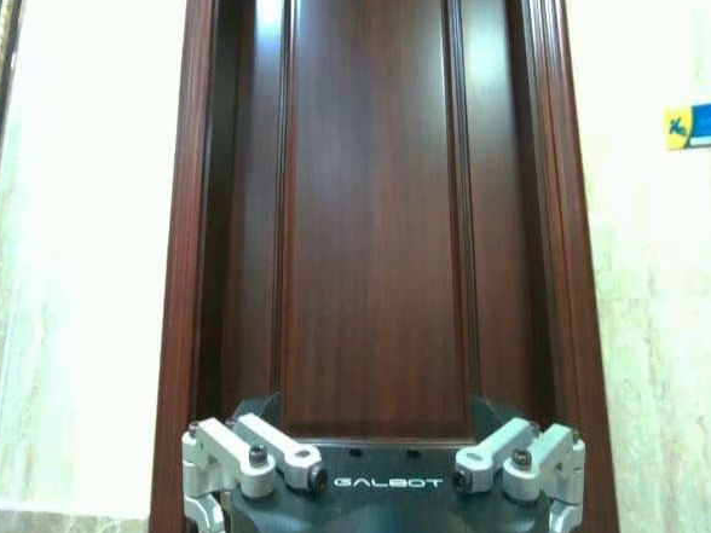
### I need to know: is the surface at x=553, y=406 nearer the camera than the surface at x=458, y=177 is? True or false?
True

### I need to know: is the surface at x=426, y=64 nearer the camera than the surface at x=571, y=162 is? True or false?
False

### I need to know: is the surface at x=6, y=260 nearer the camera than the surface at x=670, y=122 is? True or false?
False

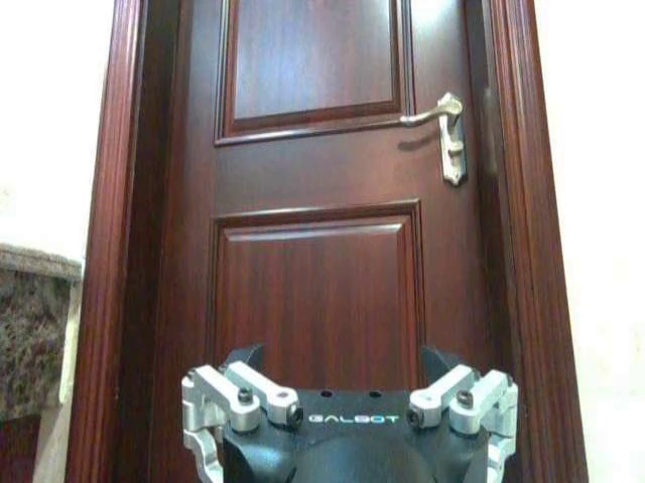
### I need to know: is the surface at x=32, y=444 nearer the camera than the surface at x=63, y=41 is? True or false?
True

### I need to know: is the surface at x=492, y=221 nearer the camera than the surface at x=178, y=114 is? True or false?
True

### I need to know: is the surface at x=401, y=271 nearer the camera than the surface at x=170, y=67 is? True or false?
True

